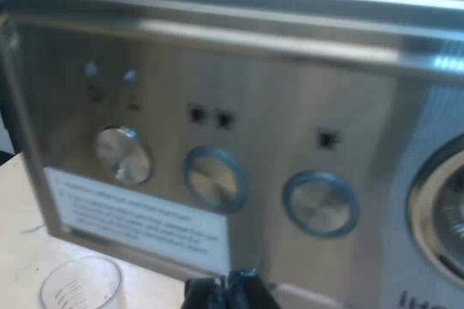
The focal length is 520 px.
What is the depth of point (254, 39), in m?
0.12
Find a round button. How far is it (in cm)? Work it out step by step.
Pixel: (320, 202)
Opposite edges: (293, 176), (348, 231)
Apparent size = sqrt((348 - 293)^2 + (231 - 176)^2) = 78 px
Actual size: about 2.0 cm
Distance from the camera = focal length * actual size / apparent size = 520 * 2.0 / 78 = 13.3 cm
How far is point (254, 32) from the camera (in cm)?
11.6
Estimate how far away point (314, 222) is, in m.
0.14
